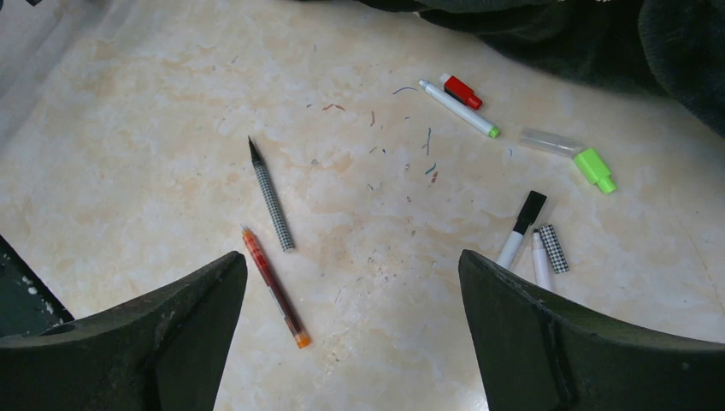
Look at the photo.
Query: Compute the depth of the spot at (440, 289) in camera coordinates. Use centimetres. Number only.
Result: 28.7
Query: How much distance lies between the spot at (27, 121) and the spot at (560, 87), point to point (centimetres)? Number only.
Result: 59.4
Query: quick q: the spot at (594, 43) under 50 centimeters from the cam? Yes or no?
Result: Yes
Query: Which object, the spot at (698, 114) or the spot at (560, 87), has more distance to the camera?
Result: spot at (560, 87)
